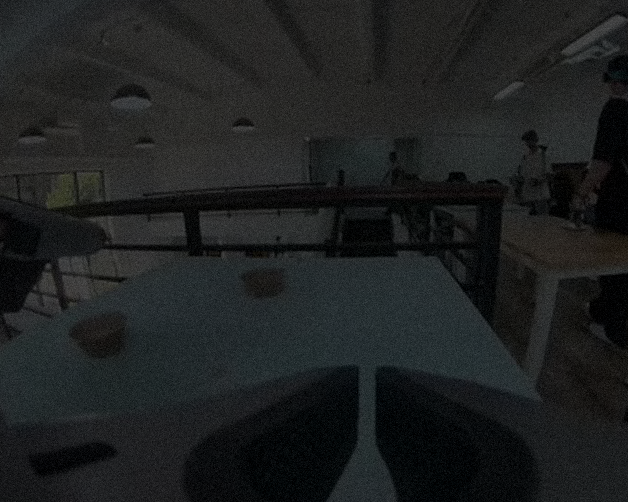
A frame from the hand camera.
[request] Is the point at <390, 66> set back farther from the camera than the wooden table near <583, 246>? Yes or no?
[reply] Yes
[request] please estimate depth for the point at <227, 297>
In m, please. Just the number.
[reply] 0.68
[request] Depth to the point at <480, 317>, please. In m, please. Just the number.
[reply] 0.47
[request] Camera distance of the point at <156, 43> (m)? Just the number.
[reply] 3.72
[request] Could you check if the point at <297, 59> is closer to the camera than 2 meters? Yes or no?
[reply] No
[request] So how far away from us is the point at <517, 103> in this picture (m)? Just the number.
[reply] 4.42
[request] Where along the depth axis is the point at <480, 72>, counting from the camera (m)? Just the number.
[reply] 4.36
